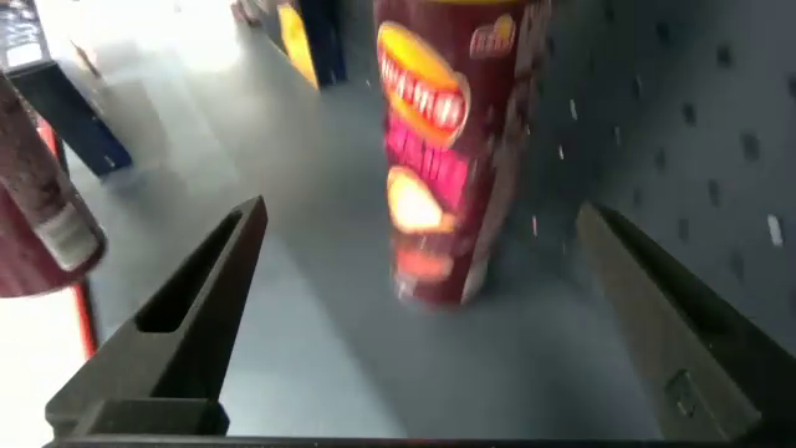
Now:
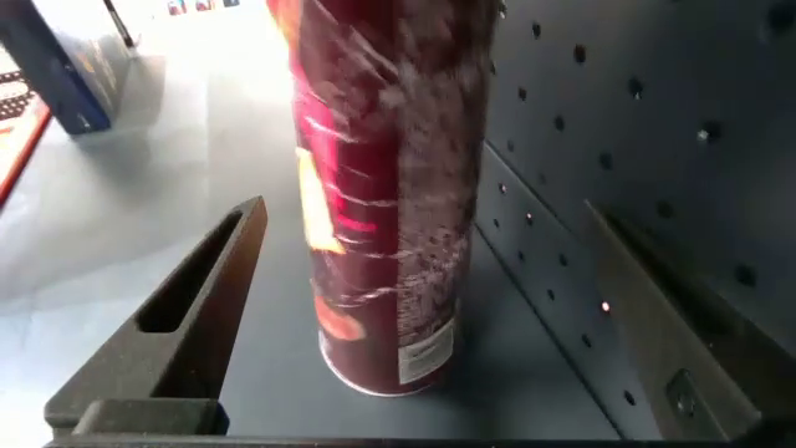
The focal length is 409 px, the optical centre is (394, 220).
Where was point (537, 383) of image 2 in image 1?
[538, 282]
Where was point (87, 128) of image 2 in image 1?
[113, 167]
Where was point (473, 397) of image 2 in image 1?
[502, 300]
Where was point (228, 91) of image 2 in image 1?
[218, 108]
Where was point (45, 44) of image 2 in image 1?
[75, 102]
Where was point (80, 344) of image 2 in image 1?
hidden
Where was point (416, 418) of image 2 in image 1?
[471, 321]
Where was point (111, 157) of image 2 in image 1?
[148, 189]
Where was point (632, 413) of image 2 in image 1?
[597, 283]
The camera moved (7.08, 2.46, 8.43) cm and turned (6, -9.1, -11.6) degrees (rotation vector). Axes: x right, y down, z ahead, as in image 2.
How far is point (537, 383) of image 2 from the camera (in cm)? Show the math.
In image 1: (538, 282)
Lens distortion: small
With the camera's turn undone = (538, 282) rotated by (-6, 9.1, 11.6) degrees = (599, 370)
Shift in x = 599 - 537 = 62 px
Pixels from centre = 599 - 394 = 205 px
Depth = (focal length * move right - pixels from centre * move ahead) / shift = (409 * 7.08 - 205 * 8.43) / 62 = (2895.72 - 1728.15) / 62 = 1167.57 / 62 = 18.8 cm
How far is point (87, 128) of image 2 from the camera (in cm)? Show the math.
In image 1: (113, 167)
Lens distortion: small
With the camera's turn undone = (113, 167) rotated by (-6, 9.1, 11.6) degrees = (213, 169)
Shift in x = 213 - 87 = 126 px
Pixels from centre = 213 - 394 = -181 px
Depth = (focal length * move right - pixels from centre * move ahead) / shift = (409 * 7.08 - (-181) * 8.43) / 126 = (2895.72 - (-1525.83)) / 126 = 4421.55 / 126 = 35.1 cm
